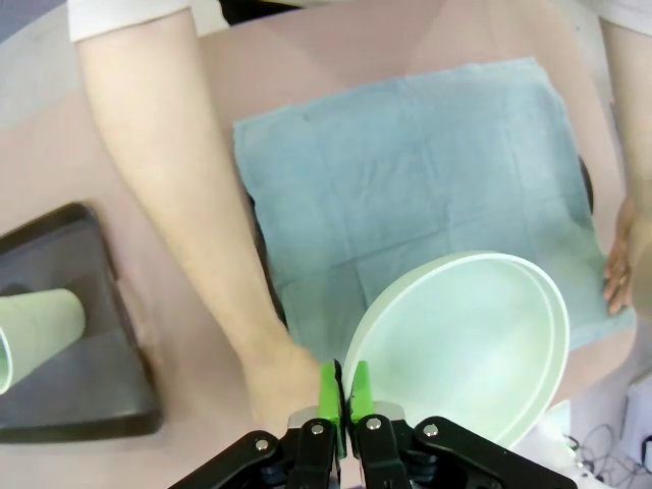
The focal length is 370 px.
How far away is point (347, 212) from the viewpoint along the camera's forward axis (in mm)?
389

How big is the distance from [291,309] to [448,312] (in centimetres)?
25.3

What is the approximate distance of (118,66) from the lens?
0.613 ft

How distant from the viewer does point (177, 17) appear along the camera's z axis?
0.195m

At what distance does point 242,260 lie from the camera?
266 mm

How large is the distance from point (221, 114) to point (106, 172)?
0.145 metres

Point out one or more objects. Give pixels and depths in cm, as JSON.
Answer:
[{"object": "mint-green bowl", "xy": [480, 335], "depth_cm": 15.4}]

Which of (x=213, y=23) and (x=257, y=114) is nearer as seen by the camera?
(x=257, y=114)

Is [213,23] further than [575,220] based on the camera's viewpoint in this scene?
Yes

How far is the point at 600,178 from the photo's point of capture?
443 millimetres

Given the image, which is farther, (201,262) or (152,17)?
(201,262)

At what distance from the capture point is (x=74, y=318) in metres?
0.341

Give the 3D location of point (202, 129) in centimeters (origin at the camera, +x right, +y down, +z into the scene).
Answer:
(-7.8, -8.1, 22.9)

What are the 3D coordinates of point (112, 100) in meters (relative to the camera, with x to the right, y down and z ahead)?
(-0.132, -0.097, 0.196)

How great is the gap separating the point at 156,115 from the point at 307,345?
274 mm

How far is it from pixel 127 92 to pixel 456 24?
1.447 feet

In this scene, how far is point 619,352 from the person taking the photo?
424mm

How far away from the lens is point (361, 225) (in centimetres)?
38.9
